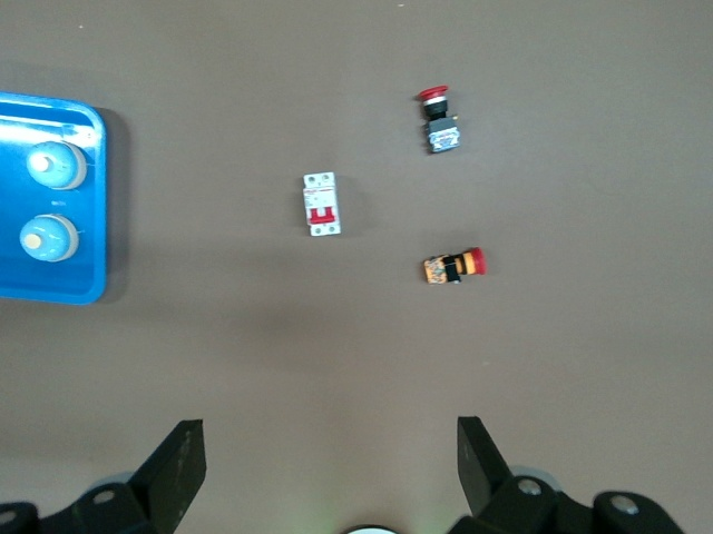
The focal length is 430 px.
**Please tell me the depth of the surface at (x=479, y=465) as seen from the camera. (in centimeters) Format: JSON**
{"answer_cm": 12.0}

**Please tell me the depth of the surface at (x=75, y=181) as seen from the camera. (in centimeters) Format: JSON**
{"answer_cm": 55.9}

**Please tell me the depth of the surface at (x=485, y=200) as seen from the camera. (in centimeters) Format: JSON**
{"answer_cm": 58.2}

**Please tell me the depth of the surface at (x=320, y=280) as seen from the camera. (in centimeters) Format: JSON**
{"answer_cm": 60.3}

